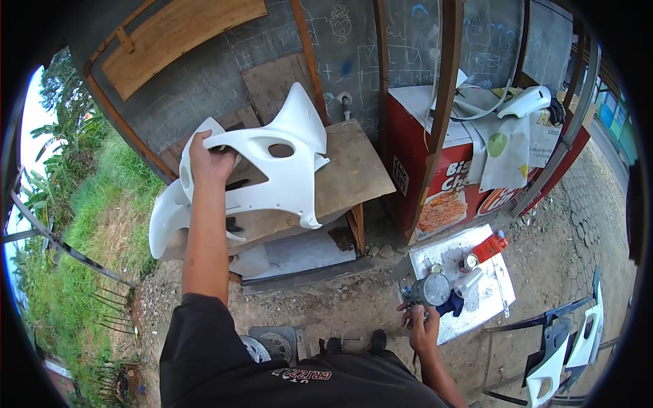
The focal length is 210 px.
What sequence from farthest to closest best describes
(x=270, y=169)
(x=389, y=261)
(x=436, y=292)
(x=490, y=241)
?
(x=389, y=261)
(x=490, y=241)
(x=270, y=169)
(x=436, y=292)

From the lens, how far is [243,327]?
1461mm

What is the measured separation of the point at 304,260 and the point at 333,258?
0.722 ft

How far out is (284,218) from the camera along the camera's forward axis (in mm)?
828

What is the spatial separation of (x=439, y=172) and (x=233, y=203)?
77.7 cm

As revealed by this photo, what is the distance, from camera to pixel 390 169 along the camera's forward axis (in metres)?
1.291

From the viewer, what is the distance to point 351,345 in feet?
4.228

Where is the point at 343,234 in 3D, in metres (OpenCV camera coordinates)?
(0.136, 0.158, 1.508)

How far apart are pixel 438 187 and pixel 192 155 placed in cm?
94.4

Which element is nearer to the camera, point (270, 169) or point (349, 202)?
point (270, 169)

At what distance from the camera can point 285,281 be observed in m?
1.544

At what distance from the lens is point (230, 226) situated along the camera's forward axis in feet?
2.939

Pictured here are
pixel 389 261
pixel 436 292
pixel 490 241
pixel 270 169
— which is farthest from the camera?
pixel 389 261

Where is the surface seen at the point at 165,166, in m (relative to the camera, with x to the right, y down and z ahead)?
(-0.911, -0.261, 0.917)

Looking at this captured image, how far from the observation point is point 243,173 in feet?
3.142

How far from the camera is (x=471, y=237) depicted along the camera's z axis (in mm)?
844

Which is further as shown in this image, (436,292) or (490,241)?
(490,241)

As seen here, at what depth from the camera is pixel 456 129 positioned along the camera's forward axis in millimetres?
695

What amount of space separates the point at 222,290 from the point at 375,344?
1306 millimetres

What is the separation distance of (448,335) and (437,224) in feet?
2.391

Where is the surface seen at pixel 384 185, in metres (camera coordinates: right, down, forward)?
(0.229, -0.103, 0.768)

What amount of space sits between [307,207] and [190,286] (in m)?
0.364
